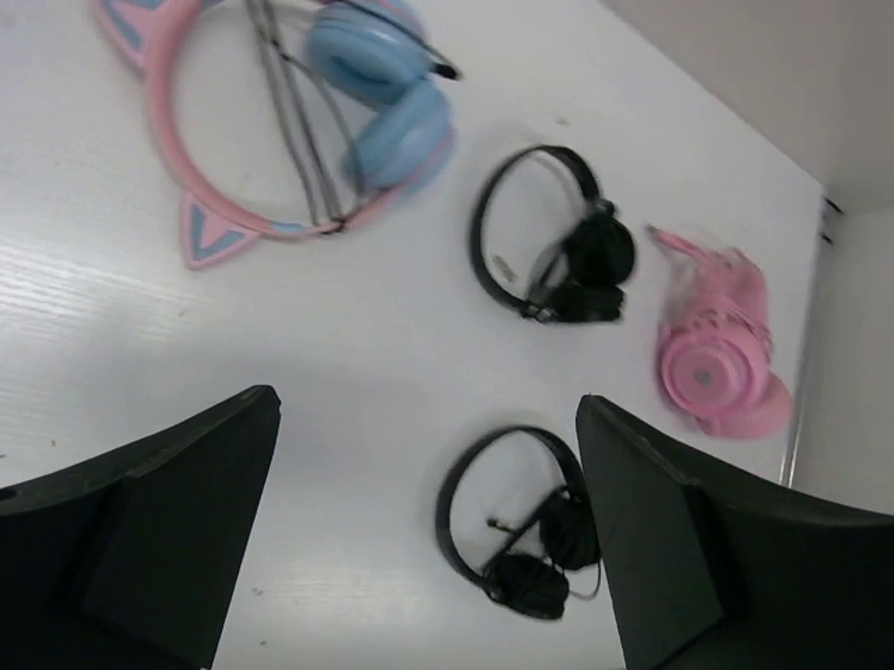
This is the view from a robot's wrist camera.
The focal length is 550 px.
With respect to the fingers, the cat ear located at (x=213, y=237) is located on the left.
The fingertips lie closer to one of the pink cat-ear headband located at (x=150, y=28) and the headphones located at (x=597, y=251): the pink cat-ear headband.
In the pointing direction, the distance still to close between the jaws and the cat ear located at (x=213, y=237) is 8.2 inches.
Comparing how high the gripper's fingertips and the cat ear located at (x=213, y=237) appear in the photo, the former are lower.
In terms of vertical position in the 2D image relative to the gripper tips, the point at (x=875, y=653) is further down.
